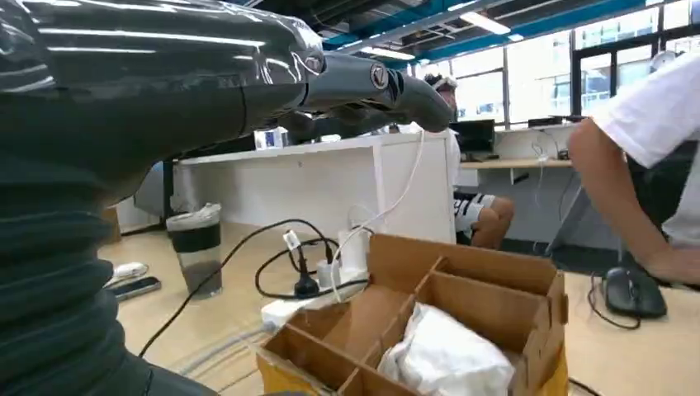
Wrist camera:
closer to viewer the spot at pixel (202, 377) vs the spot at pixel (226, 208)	the spot at pixel (202, 377)
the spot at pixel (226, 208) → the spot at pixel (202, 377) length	900 mm
